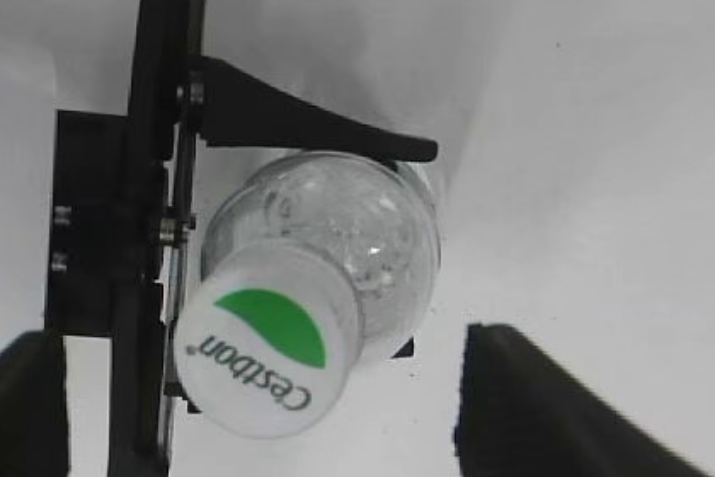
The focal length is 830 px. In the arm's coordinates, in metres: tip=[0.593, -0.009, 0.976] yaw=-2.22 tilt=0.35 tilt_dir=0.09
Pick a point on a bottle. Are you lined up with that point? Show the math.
Bottle: pixel (322, 254)
Where the gripper would land: (290, 351)
Gap right in the image: about 0.003 m
Gap up in the image: about 0.014 m
Image right, in the arm's axes = (cos(yaw), sin(yaw)) = (cos(-2.22), sin(-2.22)) = (-0.605, -0.797)
Image up, in the arm's axes = (-sin(yaw), cos(yaw)) = (0.797, -0.605)
Move = gap right * image right + gap up * image up = 0.003 * (-0.605, -0.797) + 0.014 * (0.797, -0.605) = (0.009, -0.011) m
New position = tip + move = (0.593, -0.009) + (0.009, -0.011) = (0.602, -0.020) m
Distance to move = sqrt(0.009^2 + (-0.011)^2) = 0.014 m
Lined up (within 0.02 m)? 0.014 < 0.02, so yes
